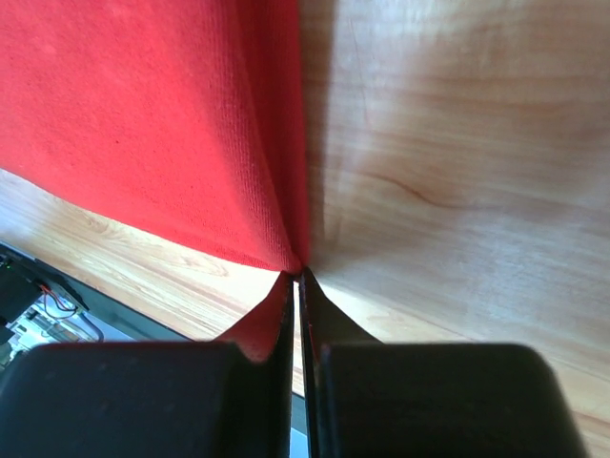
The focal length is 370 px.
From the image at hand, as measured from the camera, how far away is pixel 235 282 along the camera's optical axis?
0.192m

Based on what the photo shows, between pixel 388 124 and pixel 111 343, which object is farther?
pixel 388 124

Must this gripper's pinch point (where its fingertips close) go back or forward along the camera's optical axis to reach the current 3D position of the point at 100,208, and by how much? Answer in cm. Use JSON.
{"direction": "forward", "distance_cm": 4.7}

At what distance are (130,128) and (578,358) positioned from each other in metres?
0.159

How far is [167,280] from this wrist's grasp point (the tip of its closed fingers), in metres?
0.135

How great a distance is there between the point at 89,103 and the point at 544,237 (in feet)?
0.478

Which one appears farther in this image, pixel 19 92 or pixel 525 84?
pixel 19 92

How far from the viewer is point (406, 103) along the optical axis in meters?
0.077

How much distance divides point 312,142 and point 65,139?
12.3 centimetres

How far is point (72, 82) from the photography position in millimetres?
124

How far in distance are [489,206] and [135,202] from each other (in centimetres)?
14.5

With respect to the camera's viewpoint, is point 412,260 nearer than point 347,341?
No

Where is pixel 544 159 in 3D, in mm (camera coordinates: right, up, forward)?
(48, 13, 71)

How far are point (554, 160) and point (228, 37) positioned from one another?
0.071m

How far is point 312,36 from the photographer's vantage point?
7.6cm

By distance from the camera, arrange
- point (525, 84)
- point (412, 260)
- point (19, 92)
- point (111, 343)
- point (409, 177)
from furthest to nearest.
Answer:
1. point (19, 92)
2. point (412, 260)
3. point (409, 177)
4. point (525, 84)
5. point (111, 343)

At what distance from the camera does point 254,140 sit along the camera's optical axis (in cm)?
9.9

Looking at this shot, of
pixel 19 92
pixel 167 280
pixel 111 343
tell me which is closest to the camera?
pixel 111 343

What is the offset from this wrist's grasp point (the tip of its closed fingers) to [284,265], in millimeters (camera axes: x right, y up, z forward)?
(-5, 6, -12)

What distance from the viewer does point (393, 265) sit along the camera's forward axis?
118mm

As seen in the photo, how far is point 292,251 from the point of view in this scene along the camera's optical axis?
131 mm

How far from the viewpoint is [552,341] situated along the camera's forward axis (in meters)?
0.107

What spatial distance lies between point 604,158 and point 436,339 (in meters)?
0.090

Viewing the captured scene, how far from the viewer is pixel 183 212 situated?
5.92 inches

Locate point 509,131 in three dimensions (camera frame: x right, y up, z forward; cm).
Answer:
(4.0, 1.9, 7.1)

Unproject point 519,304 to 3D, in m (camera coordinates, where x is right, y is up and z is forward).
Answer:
(0.062, -0.022, 0.103)

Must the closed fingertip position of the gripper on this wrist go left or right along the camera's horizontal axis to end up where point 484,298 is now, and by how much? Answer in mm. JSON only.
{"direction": "right", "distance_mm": 55}
